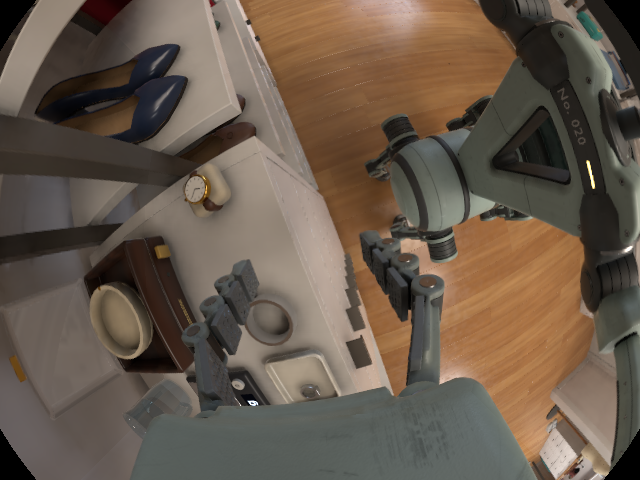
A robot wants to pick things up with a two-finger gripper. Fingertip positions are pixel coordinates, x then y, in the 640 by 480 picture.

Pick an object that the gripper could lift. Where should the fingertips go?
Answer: [[205, 226], [217, 156]]

